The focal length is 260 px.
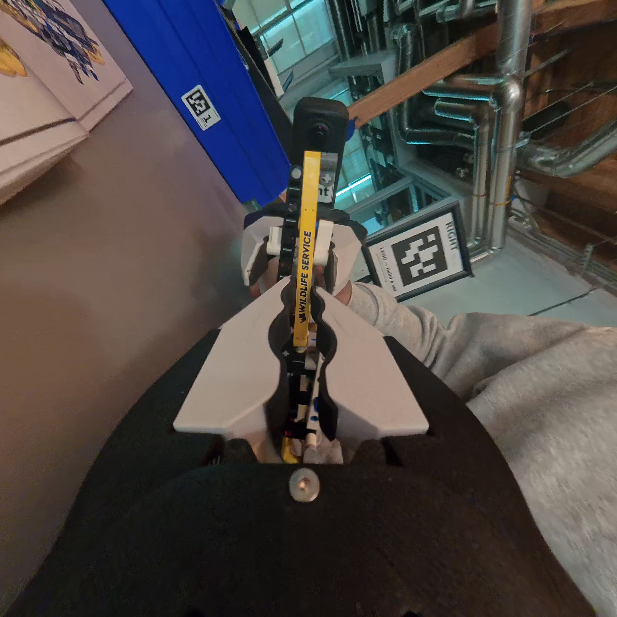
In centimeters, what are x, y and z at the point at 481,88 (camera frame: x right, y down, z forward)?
(140.9, -179.1, 210.8)

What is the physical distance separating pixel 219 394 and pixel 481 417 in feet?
1.000

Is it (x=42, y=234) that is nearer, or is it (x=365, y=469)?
(x=365, y=469)

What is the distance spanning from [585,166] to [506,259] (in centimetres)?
119.1

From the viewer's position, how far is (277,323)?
10.1 centimetres

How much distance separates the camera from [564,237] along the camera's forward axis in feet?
8.979

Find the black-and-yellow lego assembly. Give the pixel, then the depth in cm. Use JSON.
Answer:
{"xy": [305, 267], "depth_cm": 13.6}

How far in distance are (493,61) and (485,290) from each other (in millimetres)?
2173

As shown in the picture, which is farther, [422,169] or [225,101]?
[422,169]

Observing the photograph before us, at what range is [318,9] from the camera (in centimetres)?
487.3

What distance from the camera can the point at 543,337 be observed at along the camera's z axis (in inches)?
12.06

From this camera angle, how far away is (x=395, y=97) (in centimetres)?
240.8

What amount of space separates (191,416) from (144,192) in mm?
180

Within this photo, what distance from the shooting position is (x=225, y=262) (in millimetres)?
264

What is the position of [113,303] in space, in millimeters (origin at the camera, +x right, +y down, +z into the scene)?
(-90, -2, 119)

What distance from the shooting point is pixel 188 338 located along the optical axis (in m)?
0.158

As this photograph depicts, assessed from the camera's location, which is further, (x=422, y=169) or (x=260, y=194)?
(x=422, y=169)

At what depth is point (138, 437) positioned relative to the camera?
6.2cm
